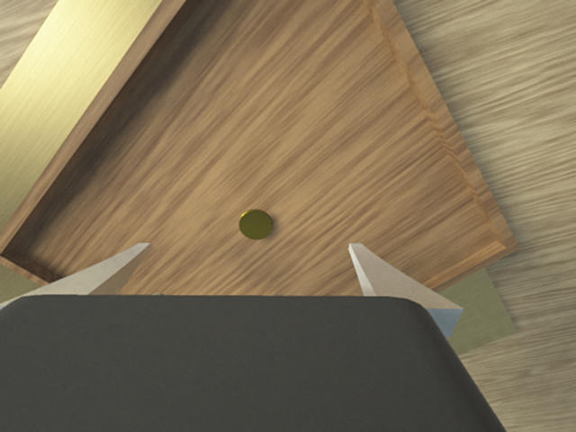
fingertip-to-tray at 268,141 lateral offset (cm; count left as positive):
-0.9
L/R offset from the gripper to pixel 141,67 (cm; positive means left):
+4.5
jaw tips to the tray forward along the tool axis (cm):
2.6
pixel 76,204 side relative to gripper (left/right):
left
L/R of pixel 196,236 w.r.t. gripper:
left
end effector tip to the coin distance (cm):
2.3
fingers to pixel 141,67 forward along the tool axis (cm):
2.1
